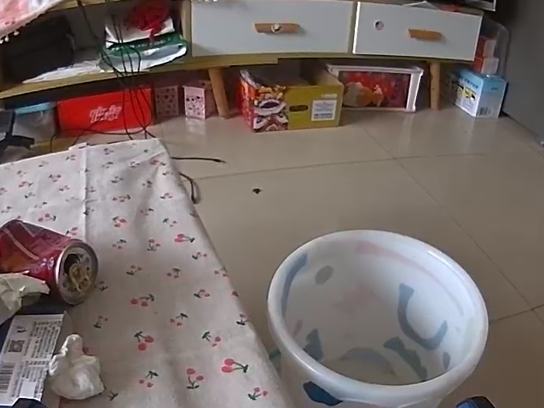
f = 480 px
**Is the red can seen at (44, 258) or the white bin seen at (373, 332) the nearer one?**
red can

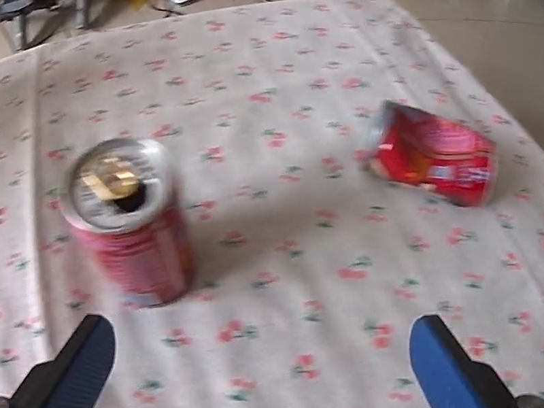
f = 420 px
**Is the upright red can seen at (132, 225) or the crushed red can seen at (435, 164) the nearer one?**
upright red can

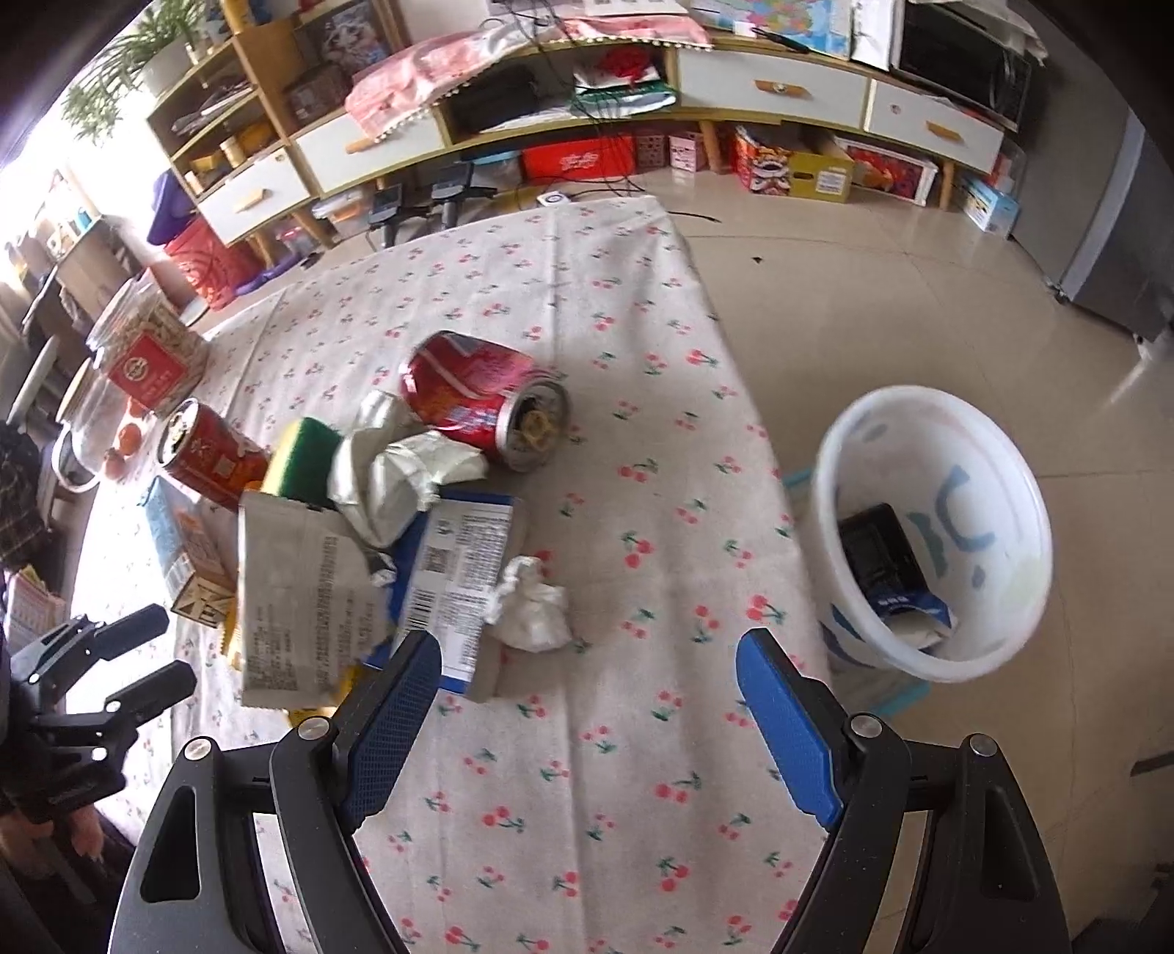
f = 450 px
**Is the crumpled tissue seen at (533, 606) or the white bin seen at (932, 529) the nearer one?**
crumpled tissue

